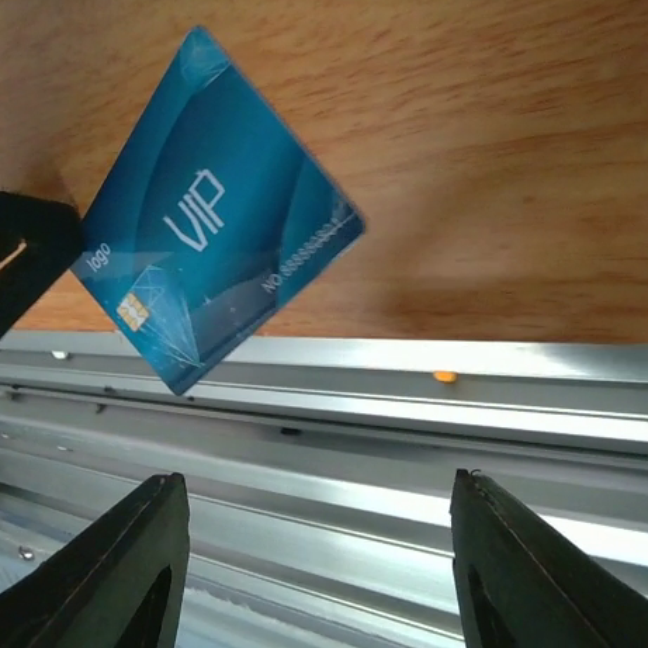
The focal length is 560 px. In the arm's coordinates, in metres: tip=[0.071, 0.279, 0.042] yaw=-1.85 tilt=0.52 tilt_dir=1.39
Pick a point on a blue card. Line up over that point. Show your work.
Blue card: pixel (215, 218)
Going straight down, the gripper lands at: (428, 357)
Offset right in the picture ≈ -0.048 m
Offset up in the picture ≈ 0.032 m
Picture right, in the arm's axes = (cos(yaw), sin(yaw)) = (cos(-1.85), sin(-1.85)) = (-0.276, -0.961)
Picture up, in the arm's axes = (-sin(yaw), cos(yaw)) = (0.961, -0.276)
Move = offset right × picture right + offset up × picture up = -0.048 × (-0.276, -0.961) + 0.032 × (0.961, -0.276) = (0.044, 0.037) m
New position = tip + move = (0.071, 0.279) + (0.044, 0.037) = (0.115, 0.316) m
Distance to move = √(0.044² + 0.037²) = 0.057 m
Lined up to begin with (within 0.02 m)? 0.057 ≥ 0.02, so no
